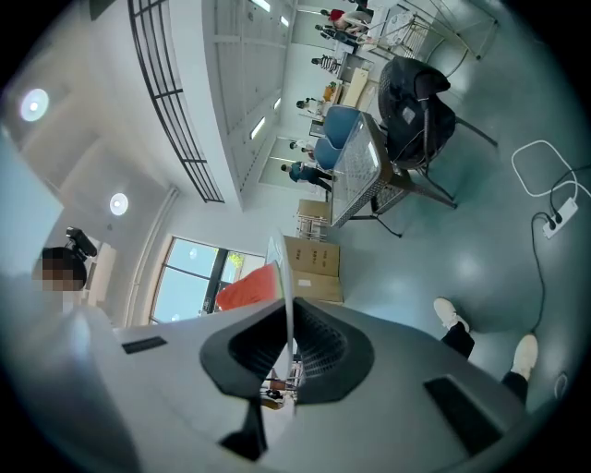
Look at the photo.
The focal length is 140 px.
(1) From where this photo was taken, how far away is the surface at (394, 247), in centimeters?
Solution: ~111.6 cm
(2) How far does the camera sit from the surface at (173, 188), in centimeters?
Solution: ~350.6 cm
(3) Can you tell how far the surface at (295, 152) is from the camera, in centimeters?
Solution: ~551.6 cm
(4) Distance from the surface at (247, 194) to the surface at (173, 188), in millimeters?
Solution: ~2481 mm
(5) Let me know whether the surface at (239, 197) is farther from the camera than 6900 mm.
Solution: no
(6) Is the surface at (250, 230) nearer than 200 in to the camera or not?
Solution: yes
